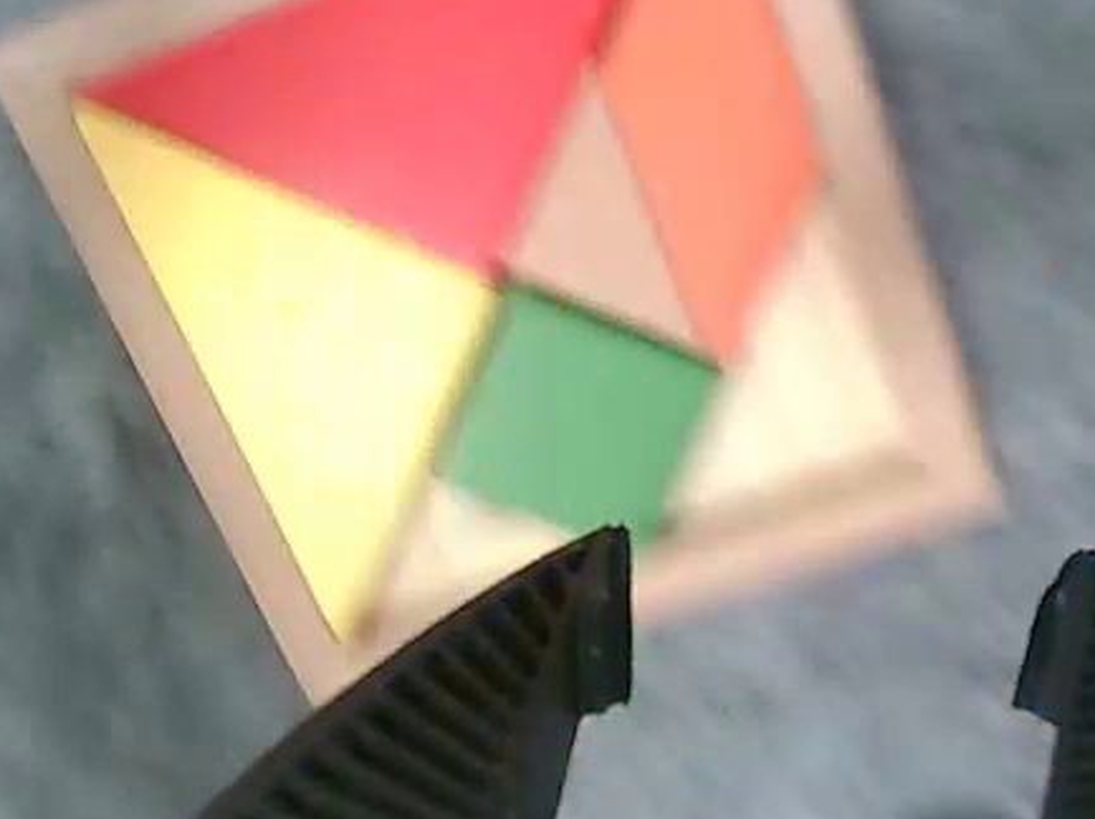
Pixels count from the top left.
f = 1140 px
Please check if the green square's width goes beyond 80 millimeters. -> No
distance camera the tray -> 169 millimeters
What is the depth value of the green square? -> 181 millimeters
